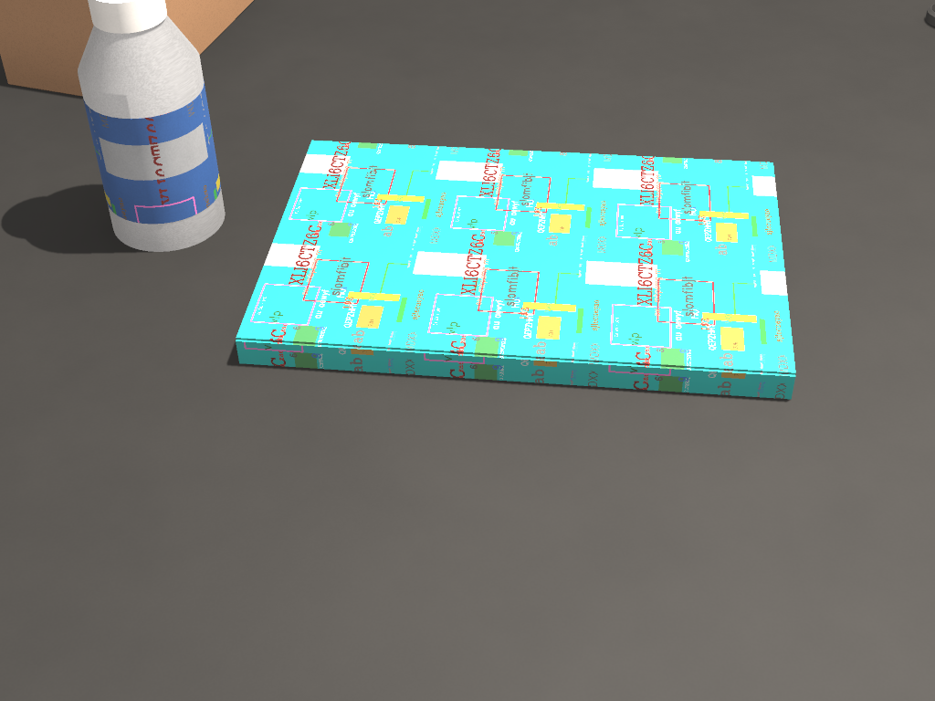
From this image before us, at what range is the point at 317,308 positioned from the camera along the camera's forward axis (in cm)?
53.7

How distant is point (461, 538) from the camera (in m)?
0.46

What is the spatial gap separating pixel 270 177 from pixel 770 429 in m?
0.27

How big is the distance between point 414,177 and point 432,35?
6.42 inches

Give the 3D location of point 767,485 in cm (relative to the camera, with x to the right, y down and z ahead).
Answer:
(10.7, 4.8, 47.6)

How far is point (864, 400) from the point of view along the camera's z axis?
1.671 ft

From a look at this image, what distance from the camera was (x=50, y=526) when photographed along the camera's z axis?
46.7cm

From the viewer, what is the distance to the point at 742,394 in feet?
1.68

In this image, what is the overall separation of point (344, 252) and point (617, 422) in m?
0.14

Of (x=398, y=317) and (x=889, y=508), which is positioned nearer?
(x=889, y=508)

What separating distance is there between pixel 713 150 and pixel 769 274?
0.12 metres

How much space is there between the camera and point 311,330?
0.53m

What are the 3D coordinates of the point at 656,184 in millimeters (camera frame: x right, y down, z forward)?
(85, -75, 601)

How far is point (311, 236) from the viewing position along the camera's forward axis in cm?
57.5

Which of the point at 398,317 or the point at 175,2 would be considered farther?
the point at 175,2

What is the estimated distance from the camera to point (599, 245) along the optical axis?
56.6cm

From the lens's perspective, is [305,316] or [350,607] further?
[305,316]
